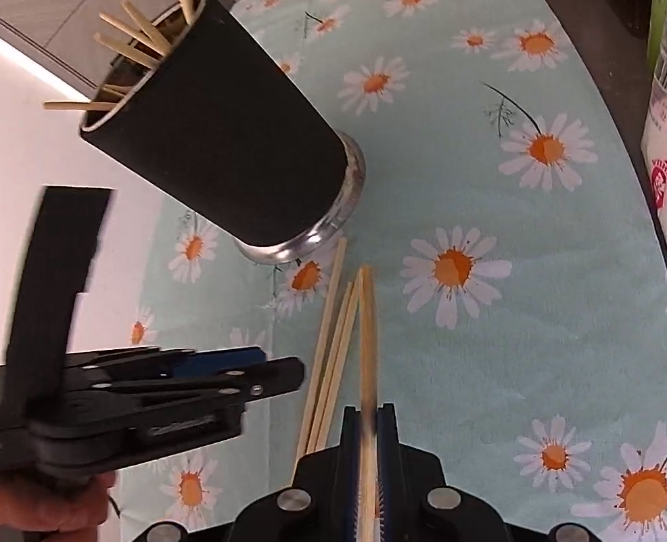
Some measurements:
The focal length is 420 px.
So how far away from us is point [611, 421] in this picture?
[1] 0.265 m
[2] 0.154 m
[2]
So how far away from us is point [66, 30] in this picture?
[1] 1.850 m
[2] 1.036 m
[2]
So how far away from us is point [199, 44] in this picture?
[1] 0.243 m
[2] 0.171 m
[2]
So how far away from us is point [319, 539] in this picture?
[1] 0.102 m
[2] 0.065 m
[2]
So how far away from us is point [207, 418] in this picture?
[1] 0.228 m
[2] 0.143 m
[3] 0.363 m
[2]
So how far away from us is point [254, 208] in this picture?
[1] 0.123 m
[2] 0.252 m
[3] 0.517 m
[2]
